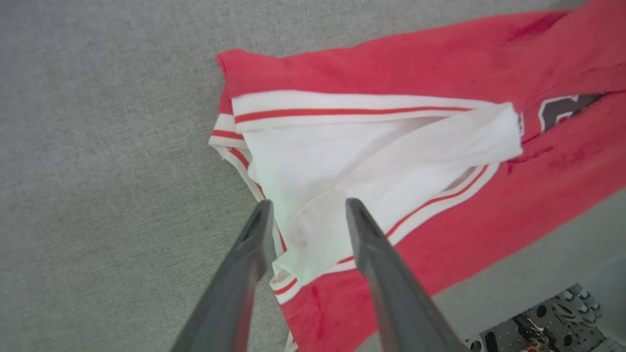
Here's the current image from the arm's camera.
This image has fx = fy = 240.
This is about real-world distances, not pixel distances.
Question: For the log: distance between the spot at <110, 254> and the spot at <435, 33>?
Answer: Around 25.2 cm.

Question: Judging from the image, how far is the spot at <381, 194> from the spot at <354, 69>?
Answer: Around 7.9 cm.

Question: distance camera the spot at <110, 254>
Answer: Around 14.3 cm.

Question: Give the depth of the spot at <354, 69> relative to the camera.
Answer: Around 14.7 cm.

Question: Which of the two, the spot at <381, 194> or the spot at <575, 126>, is further from the camera?
Answer: The spot at <575, 126>.

Question: What depth does the camera see the spot at <467, 189> at?
Answer: Around 16.2 cm.

